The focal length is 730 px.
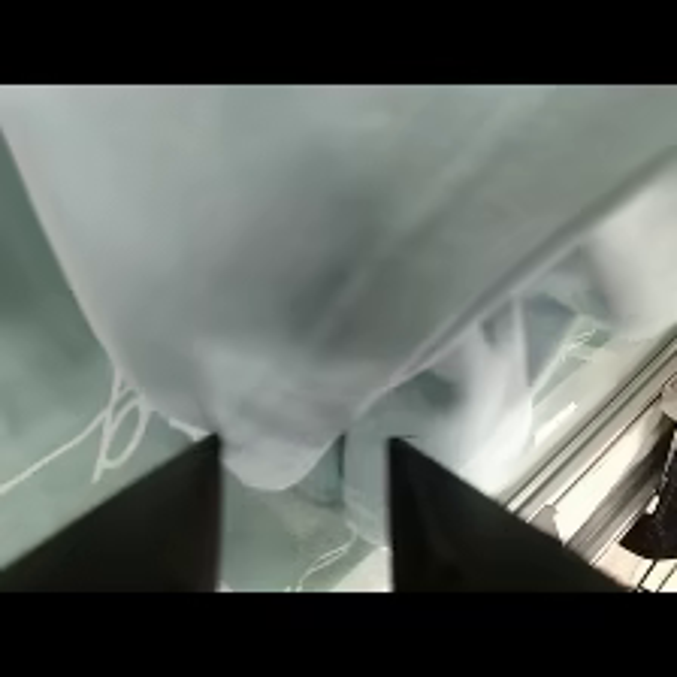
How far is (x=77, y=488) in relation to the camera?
180mm

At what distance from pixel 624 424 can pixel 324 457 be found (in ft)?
0.968

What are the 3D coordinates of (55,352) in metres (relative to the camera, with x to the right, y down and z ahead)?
(-0.058, 0.000, 0.162)

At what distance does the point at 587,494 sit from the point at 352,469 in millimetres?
291

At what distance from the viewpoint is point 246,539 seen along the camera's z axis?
0.238 metres

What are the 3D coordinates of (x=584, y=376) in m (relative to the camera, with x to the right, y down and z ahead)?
(0.144, 0.014, 0.389)

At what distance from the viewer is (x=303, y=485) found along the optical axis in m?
0.248

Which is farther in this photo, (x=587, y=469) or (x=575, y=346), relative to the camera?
(x=587, y=469)

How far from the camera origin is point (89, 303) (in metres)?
0.166

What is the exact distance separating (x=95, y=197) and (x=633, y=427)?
427 millimetres

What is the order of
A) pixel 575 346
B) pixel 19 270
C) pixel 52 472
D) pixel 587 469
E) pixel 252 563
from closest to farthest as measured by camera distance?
pixel 19 270, pixel 52 472, pixel 252 563, pixel 575 346, pixel 587 469

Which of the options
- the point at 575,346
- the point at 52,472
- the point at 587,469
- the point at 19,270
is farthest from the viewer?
the point at 587,469

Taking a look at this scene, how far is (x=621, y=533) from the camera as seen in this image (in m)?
0.582

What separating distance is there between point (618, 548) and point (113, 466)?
0.523m

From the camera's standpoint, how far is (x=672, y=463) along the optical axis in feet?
1.897

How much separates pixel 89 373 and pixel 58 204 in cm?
4.0

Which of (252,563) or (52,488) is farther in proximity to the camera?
(252,563)

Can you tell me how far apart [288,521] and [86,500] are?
8.6 centimetres

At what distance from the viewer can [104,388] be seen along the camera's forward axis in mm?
174

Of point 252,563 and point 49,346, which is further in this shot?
point 252,563

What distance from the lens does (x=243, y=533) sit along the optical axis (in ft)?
0.772

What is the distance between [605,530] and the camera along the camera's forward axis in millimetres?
547

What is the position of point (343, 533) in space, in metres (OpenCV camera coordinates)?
(0.011, 0.070, 0.279)
